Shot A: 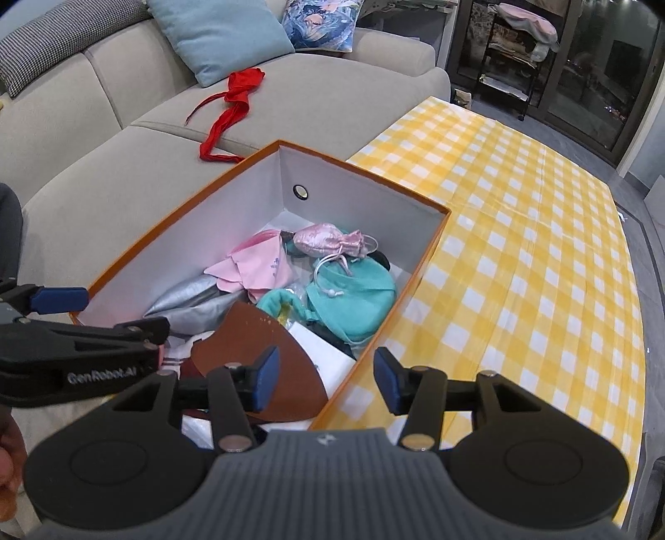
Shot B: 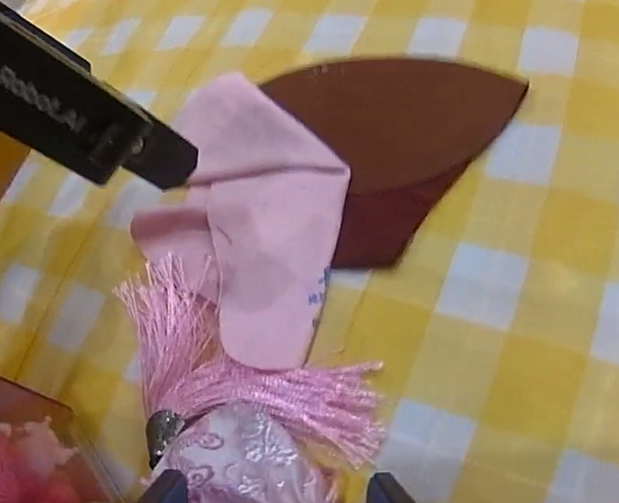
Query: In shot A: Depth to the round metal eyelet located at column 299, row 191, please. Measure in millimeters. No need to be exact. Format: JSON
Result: {"answer_mm": 382}
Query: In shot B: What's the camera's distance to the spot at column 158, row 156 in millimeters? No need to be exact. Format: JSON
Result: {"answer_mm": 173}
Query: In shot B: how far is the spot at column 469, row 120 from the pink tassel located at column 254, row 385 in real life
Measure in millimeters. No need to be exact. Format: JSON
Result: {"answer_mm": 137}
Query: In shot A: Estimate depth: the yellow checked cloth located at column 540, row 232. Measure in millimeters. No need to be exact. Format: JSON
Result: {"answer_mm": 432}
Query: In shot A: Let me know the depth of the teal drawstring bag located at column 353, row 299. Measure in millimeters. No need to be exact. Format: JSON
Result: {"answer_mm": 308}
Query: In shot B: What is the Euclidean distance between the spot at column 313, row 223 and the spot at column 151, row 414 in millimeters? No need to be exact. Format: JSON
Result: {"answer_mm": 95}
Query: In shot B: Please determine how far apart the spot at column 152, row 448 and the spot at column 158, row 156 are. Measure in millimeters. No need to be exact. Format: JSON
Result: {"answer_mm": 104}
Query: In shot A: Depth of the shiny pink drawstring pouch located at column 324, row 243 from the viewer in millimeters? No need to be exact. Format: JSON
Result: {"answer_mm": 317}
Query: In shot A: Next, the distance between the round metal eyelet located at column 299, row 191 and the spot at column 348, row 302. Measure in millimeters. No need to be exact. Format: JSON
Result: {"answer_mm": 164}
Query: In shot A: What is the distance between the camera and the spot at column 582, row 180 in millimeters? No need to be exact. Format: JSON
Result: {"answer_mm": 567}
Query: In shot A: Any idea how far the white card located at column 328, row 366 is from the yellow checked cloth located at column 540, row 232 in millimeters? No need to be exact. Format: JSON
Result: {"answer_mm": 424}
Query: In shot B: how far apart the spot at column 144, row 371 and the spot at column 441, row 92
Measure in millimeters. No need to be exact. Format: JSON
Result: {"answer_mm": 171}
